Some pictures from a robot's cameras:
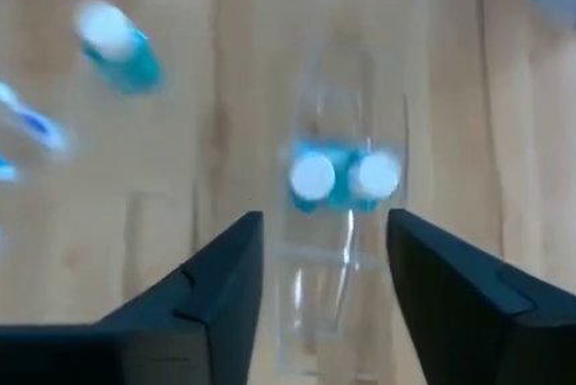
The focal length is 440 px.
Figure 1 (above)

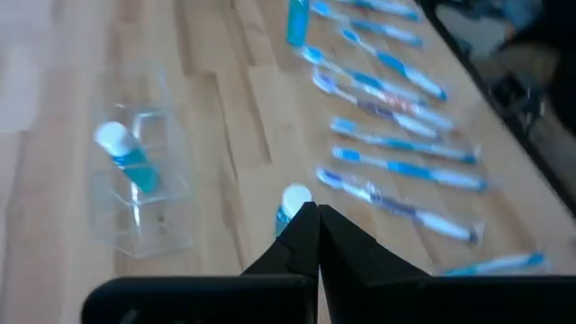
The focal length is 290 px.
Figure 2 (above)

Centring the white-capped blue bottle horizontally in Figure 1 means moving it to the right.
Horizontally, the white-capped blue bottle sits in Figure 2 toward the left.
